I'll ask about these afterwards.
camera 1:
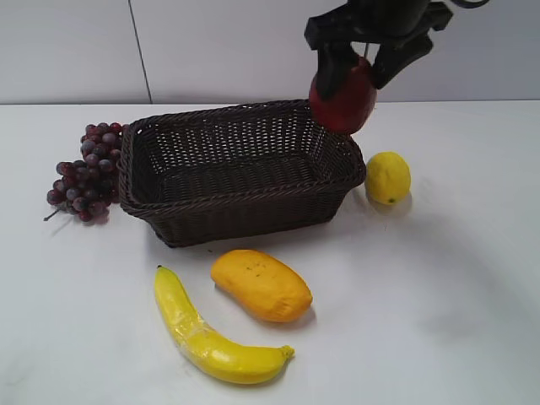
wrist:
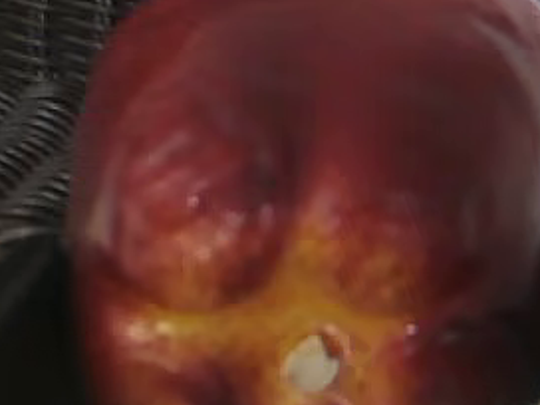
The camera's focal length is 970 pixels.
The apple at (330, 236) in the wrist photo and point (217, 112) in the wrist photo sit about 16mm from each other.
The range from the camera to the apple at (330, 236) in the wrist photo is 91mm.
